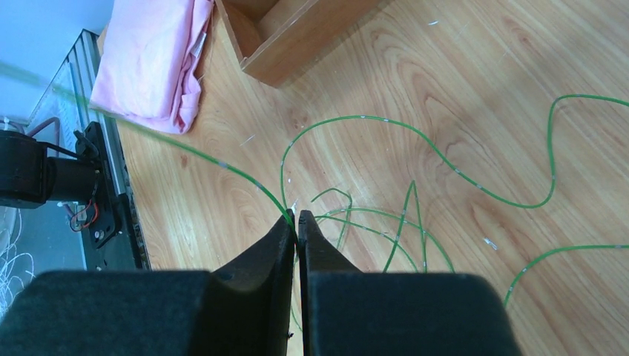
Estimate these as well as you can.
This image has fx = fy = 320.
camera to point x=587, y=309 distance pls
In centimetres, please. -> roughly 17.7 centimetres
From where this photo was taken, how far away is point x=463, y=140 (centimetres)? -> roughly 22.1 centimetres
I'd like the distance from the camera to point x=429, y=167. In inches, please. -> roughly 9.1 inches
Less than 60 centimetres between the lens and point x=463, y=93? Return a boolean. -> true
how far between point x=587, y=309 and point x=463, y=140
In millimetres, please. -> roughly 119 millimetres
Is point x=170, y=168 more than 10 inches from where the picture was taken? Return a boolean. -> true
